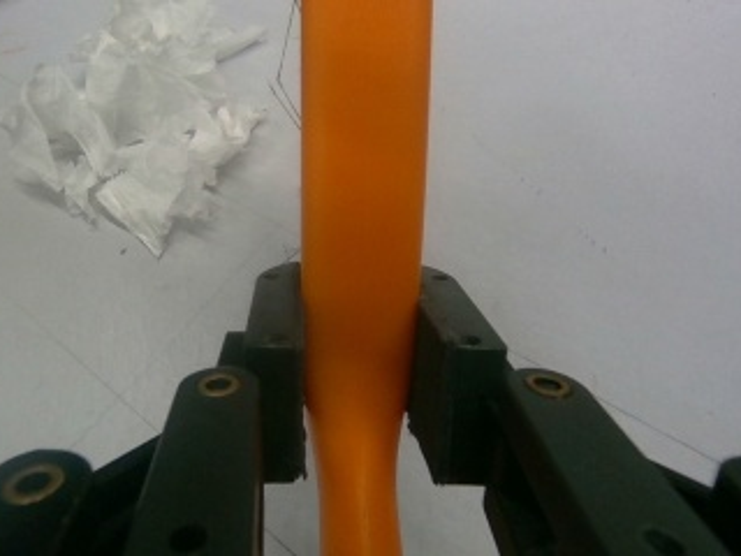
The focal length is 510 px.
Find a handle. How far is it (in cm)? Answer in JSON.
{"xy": [362, 232], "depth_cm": 8.6}
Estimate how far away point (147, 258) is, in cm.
21.0
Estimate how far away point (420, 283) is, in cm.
10.0
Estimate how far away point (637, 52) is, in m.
0.24
